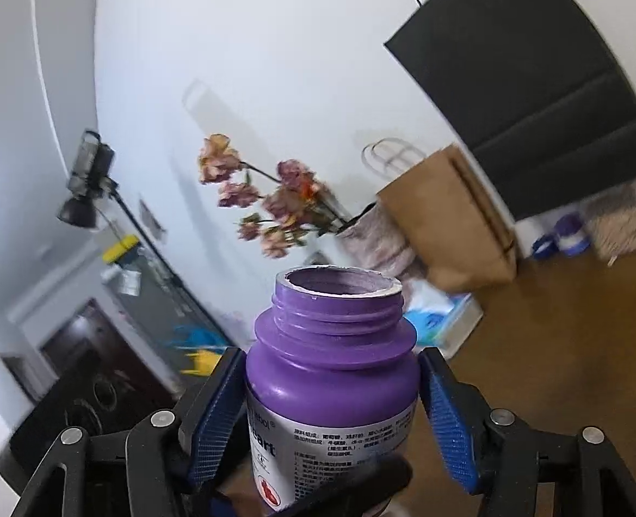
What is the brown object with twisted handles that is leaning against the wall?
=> A paper bag
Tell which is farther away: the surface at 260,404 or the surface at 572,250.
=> The surface at 572,250
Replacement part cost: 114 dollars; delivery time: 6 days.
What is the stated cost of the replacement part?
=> 114 dollars
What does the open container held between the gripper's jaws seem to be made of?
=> Plastic
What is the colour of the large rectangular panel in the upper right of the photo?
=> The panel is black.
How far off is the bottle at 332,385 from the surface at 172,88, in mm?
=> 1255 millimeters
